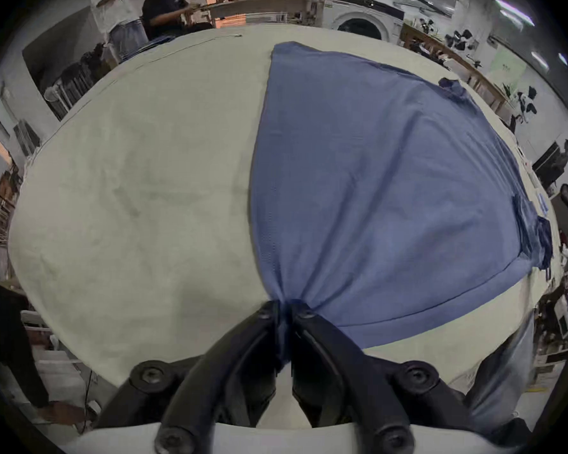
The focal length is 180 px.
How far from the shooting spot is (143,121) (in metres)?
0.162

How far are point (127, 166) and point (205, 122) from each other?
3.85 inches

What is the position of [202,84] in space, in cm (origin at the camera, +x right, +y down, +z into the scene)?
(-11.7, -20.5, 19.1)

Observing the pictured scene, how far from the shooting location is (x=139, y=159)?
0.463ft

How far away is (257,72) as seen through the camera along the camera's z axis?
206 millimetres

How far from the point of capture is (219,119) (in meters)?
0.166

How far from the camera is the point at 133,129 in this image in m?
0.156

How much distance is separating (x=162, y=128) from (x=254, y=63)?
0.636 feet

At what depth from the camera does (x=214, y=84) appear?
19.0 cm

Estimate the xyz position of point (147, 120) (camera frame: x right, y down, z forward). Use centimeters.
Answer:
(-17.6, -13.5, 16.2)

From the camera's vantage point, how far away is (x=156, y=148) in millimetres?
147

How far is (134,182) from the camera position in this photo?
133mm

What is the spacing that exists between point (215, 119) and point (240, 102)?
0.127 ft

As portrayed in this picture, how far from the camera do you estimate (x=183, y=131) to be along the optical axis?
15.6cm

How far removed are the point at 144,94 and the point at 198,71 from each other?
0.103 metres

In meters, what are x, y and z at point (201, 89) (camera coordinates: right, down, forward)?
(-0.113, -0.189, 0.185)
